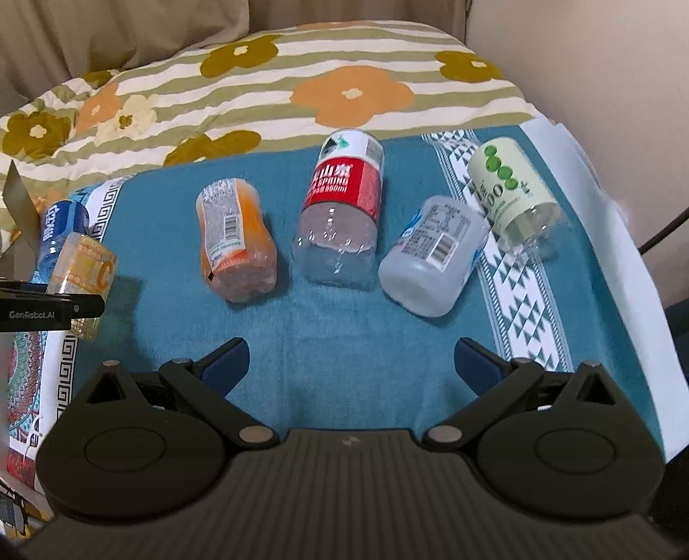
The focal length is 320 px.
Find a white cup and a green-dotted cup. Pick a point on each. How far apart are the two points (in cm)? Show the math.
White cup: pixel (435, 254), depth ≈ 19.9 cm
Green-dotted cup: pixel (513, 194), depth ≈ 23.3 cm
Difference across the image ≈ 9.4 cm
Depth difference = 23.3 - 19.9 = 3.4 cm
Distance = √(difference across the image² + depth difference²) = √(9.4² + 3.4²) = 10.0 cm
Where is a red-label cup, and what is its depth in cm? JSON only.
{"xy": [342, 207], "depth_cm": 21.8}
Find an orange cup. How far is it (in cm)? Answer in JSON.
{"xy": [235, 246], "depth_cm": 20.7}
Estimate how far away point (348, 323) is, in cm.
24.0
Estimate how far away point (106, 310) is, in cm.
24.6
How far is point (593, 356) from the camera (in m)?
0.214
